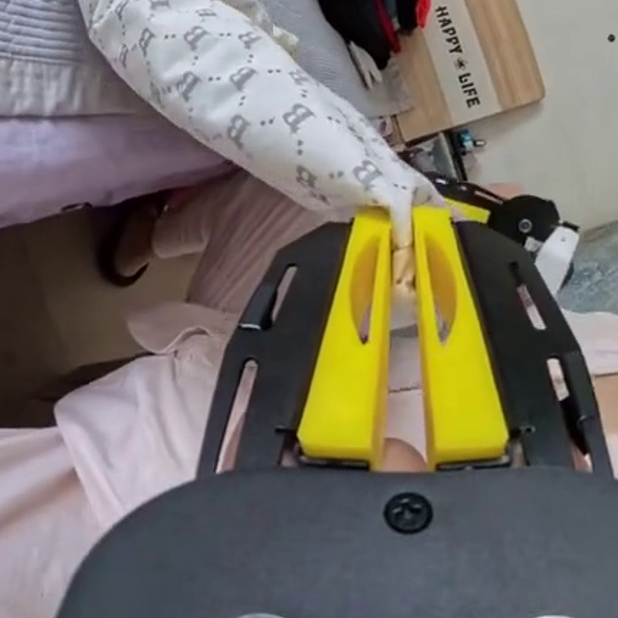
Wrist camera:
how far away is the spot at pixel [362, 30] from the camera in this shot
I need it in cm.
90.4 cm.

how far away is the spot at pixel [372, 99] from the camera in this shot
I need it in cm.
104.0 cm.

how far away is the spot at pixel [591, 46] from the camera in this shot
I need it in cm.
91.6 cm.

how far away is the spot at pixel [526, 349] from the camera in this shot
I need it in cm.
7.4 cm.

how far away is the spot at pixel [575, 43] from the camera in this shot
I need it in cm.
93.2 cm.

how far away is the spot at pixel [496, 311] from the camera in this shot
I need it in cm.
8.2 cm.

